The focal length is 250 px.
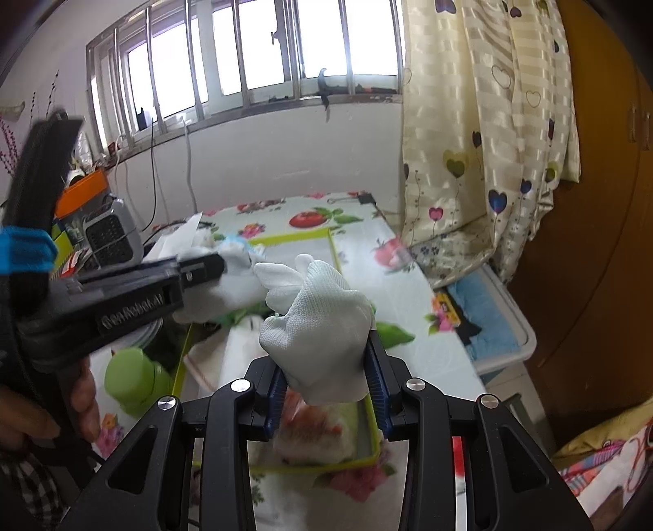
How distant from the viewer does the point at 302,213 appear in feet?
1.519

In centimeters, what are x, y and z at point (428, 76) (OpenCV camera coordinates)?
(24.6, -46.8, 41.8)

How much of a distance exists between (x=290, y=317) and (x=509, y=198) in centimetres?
51.3

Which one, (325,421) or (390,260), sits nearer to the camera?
(325,421)

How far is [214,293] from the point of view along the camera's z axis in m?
0.162

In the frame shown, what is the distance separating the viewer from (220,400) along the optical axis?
6.7 cm

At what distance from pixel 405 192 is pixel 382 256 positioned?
349 mm

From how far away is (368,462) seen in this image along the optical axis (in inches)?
4.69

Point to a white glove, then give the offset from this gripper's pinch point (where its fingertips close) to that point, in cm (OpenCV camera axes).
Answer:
(323,327), offset (-0.2, -1.7, -4.0)

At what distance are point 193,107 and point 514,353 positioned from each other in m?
1.116

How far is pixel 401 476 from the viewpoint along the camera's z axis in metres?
0.127

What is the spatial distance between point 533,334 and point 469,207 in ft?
1.367

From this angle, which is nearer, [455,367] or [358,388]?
[358,388]

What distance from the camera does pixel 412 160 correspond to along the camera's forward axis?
0.569 m

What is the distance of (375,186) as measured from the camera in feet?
2.226

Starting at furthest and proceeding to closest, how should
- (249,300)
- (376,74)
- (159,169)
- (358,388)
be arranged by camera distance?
(159,169)
(376,74)
(249,300)
(358,388)

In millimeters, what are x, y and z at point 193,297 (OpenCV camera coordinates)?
(-91, 16, 158)

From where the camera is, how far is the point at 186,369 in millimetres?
185
